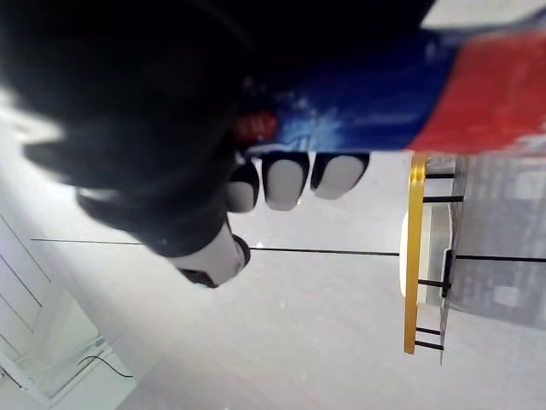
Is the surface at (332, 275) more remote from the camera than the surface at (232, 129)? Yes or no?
yes

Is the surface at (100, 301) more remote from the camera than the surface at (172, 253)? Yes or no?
yes

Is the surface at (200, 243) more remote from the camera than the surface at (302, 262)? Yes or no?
no

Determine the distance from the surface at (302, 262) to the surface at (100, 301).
106.8cm

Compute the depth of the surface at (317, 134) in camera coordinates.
8.1cm

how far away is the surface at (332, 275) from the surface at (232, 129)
51.6cm

